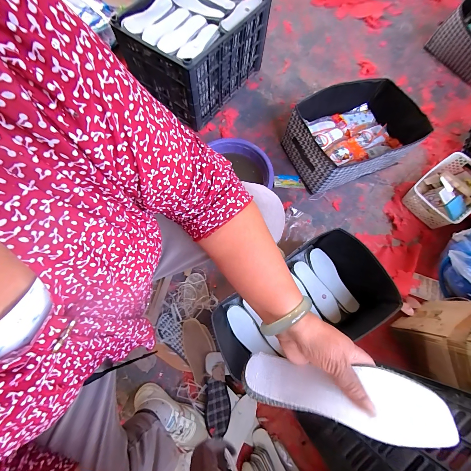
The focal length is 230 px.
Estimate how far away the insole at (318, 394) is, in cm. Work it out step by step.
Edge pixels: (248, 360), (458, 431)
Real span ≈ 26.3 cm
Apparent span = √((458 − 248)² + (431 − 360)²) = 222 px
Distance = focal length × real span / apparent span = 230 × 26.3 / 222 = 27.2 cm
